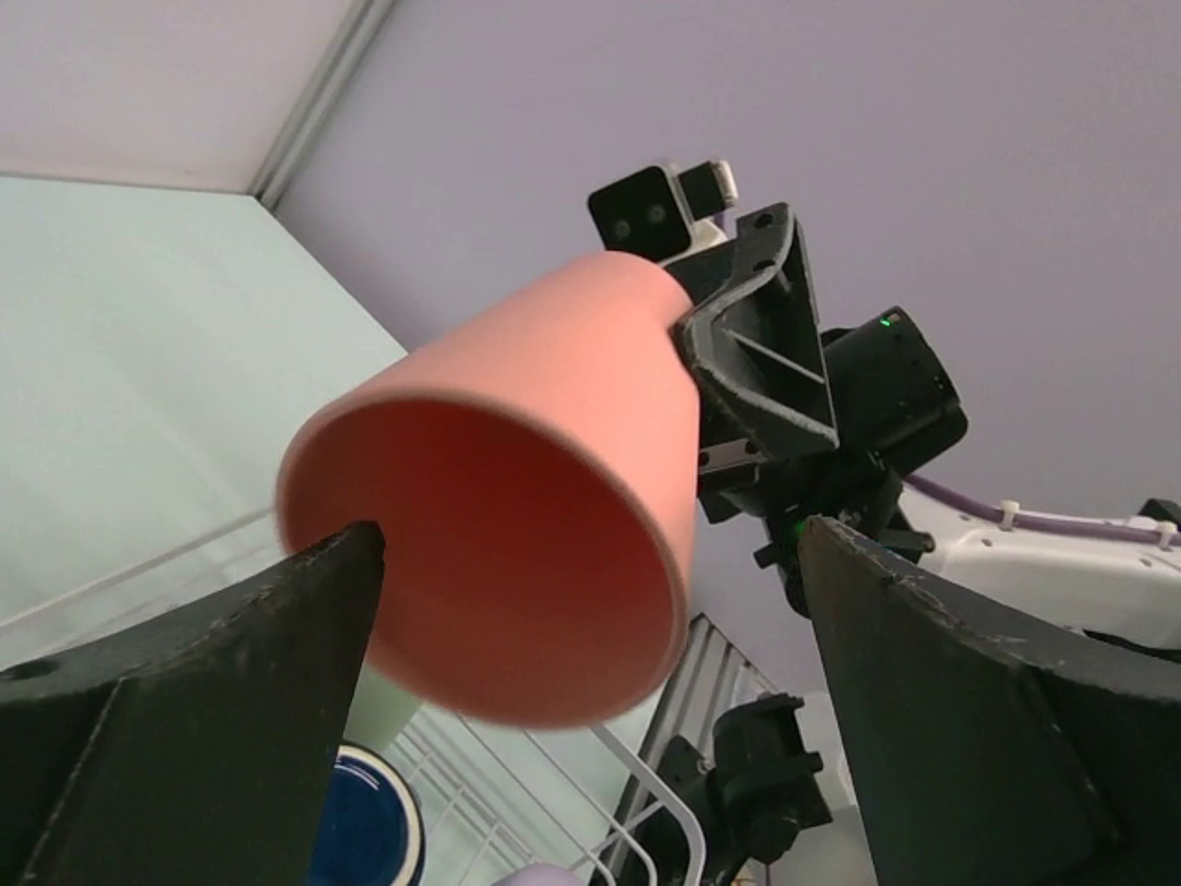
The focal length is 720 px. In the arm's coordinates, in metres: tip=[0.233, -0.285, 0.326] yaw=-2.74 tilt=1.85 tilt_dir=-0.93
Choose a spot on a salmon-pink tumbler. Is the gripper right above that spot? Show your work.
Salmon-pink tumbler: at (536, 543)
Going straight down, the gripper lands at: (587, 534)
Error right in the image: about 0.006 m (as if seen from straight overhead; perspective puts the point's pixel left of the landing spot)
Error up in the image: about 0.034 m
Image right, in the arm's axes = (cos(yaw), sin(yaw)) = (cos(-2.74), sin(-2.74)) = (-0.920, -0.391)
Image up, in the arm's axes = (-sin(yaw), cos(yaw)) = (0.391, -0.920)
Move = error right * image right + error up * image up = 0.006 * (-0.920, -0.391) + 0.034 * (0.391, -0.920) = (0.008, -0.034) m
Target = tip + move = (0.233, -0.285) + (0.008, -0.034) = (0.241, -0.319) m
Length of the move = sqrt(0.008^2 + (-0.034)^2) = 0.035 m
Lined up (within 0.02 m)? 0.035 >= 0.02, so no
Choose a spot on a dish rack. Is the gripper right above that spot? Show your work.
Dish rack: at (510, 802)
Going straight down, the gripper lands at: (587, 534)
Error right in the image: about 0.181 m (as if seen from straight overhead; perspective puts the point's pixel left of the landing spot)
Error up in the image: about 0.186 m (as if seen from straight overhead; perspective puts the point's pixel below the landing spot)
Image right, in the arm's axes = (cos(yaw), sin(yaw)) = (cos(-2.74), sin(-2.74)) = (-0.920, -0.391)
Image up, in the arm's axes = (-sin(yaw), cos(yaw)) = (0.391, -0.920)
Move = error right * image right + error up * image up = 0.181 * (-0.920, -0.391) + 0.186 * (0.391, -0.920) = (-0.094, -0.242) m
Target = tip + move = (0.233, -0.285) + (-0.094, -0.242) = (0.139, -0.527) m
Length of the move = sqrt((-0.094)^2 + (-0.242)^2) = 0.260 m
Lined up (within 0.02 m)? 0.260 >= 0.02, so no
